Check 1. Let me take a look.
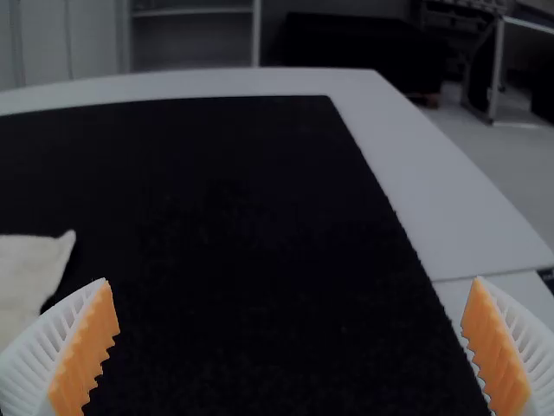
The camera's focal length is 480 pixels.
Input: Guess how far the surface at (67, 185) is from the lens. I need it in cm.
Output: 54.5 cm.
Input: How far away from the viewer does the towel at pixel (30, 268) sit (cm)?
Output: 40.0 cm.
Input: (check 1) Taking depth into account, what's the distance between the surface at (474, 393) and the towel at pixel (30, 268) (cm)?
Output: 40.6 cm.
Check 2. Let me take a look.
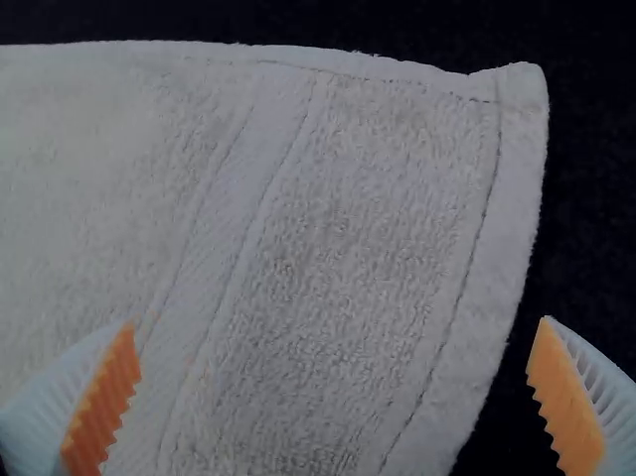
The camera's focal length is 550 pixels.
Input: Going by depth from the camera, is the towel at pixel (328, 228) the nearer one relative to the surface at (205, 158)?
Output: Yes.
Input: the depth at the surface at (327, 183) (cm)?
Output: 13.9 cm.
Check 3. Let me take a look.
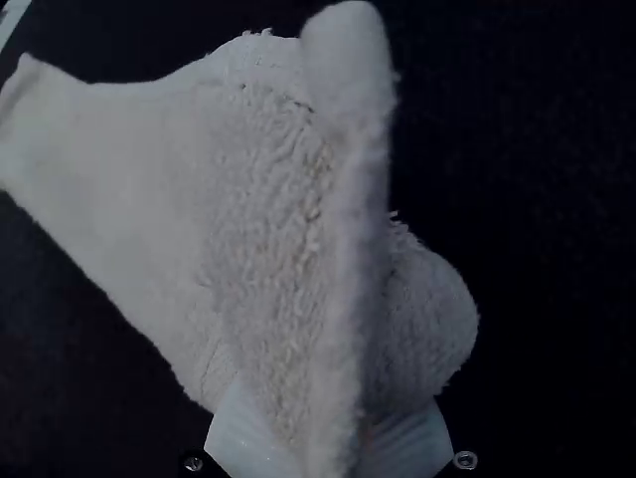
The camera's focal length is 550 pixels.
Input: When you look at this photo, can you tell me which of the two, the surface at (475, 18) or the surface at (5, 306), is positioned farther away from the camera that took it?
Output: The surface at (5, 306).
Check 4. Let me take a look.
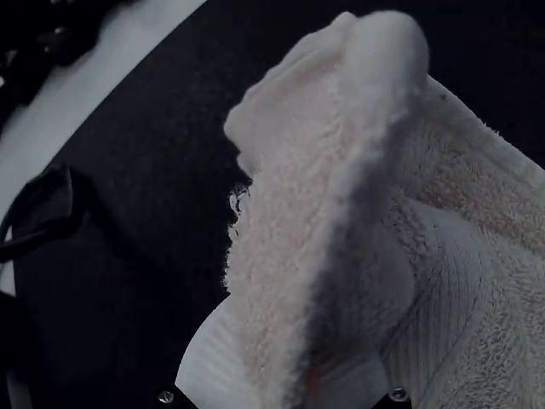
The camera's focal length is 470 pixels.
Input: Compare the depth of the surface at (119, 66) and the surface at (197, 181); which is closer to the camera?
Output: The surface at (197, 181).
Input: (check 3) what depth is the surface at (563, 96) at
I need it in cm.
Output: 18.6 cm.
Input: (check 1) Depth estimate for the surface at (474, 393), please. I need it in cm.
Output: 30.5 cm.
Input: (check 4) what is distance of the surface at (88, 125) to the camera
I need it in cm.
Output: 43.0 cm.
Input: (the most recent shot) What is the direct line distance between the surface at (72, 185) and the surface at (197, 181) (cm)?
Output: 14.6 cm.
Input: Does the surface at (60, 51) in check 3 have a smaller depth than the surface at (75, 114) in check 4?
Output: Yes.
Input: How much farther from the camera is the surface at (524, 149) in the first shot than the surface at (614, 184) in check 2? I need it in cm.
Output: 250.8 cm.
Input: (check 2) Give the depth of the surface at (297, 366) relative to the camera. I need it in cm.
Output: 12.6 cm.
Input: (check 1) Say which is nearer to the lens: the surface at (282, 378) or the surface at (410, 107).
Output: The surface at (282, 378).
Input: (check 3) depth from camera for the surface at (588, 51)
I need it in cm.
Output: 18.4 cm.
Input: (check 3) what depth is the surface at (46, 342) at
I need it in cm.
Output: 29.1 cm.
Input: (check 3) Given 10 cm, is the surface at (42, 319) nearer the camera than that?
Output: No.
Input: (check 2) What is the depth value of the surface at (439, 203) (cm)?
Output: 12.6 cm.
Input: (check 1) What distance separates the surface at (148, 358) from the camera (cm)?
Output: 32.9 cm.
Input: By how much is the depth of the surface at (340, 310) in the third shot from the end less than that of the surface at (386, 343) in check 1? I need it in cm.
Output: 22.6 cm.
